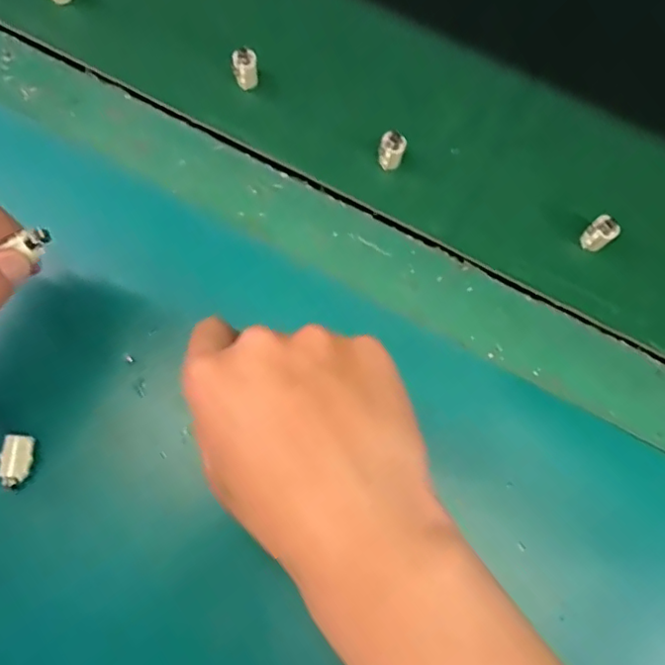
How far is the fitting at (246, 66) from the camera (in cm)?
37.3
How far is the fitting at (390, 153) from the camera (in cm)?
36.4
